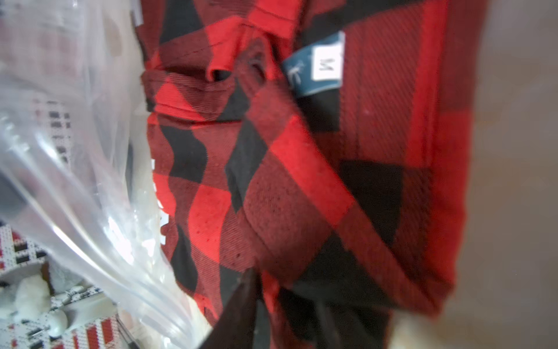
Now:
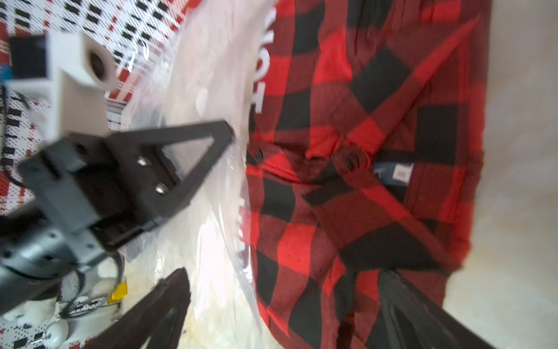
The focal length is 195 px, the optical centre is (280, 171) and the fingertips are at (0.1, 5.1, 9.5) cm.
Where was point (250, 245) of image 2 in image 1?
[170, 217]
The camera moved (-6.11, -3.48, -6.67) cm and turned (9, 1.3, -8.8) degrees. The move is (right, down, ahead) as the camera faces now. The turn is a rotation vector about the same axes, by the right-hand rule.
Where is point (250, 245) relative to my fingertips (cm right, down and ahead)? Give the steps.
In image 1: (170, 217)
Lens distortion: small
Corrected for the turn = (170, 217) rotated by (-9, -1.3, 8.8) degrees = (150, 232)
Shift in x = 150 − 250 = -100 px
Pixels from centre = 150 − 280 = -130 px
Depth = (focal length × move right − pixels from centre × move ahead) ÷ shift = (195 × (-6.11) − (-130) × (-6.67)) ÷ (-100) = (-1191.45 − 867.1) ÷ (-100) = -2058.55 ÷ (-100) = 20.6 cm
Right of the camera ≈ -3.1 cm
Down from the camera ≈ 7.2 cm
From the fingertips = (right, down, depth) − fingertips = (-3.1, 7.2, 20.6) − (0.1, 5.1, 9.5) = (-3.2, 2.1, 11.1) cm
Would closing now pinch that exact spot? no
